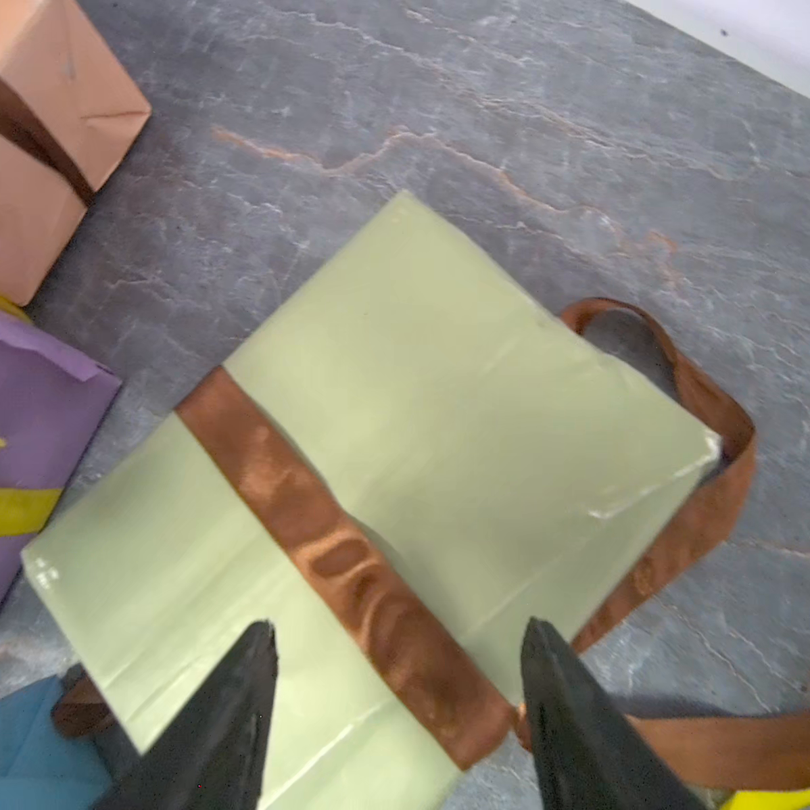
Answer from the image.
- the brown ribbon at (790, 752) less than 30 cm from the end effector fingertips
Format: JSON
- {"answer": true}
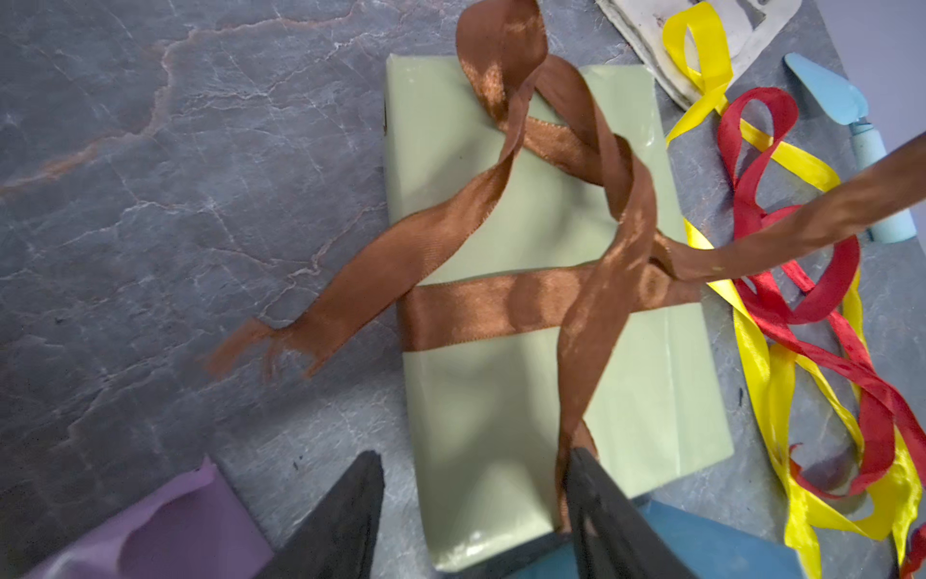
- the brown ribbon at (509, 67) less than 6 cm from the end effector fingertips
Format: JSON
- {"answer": false}
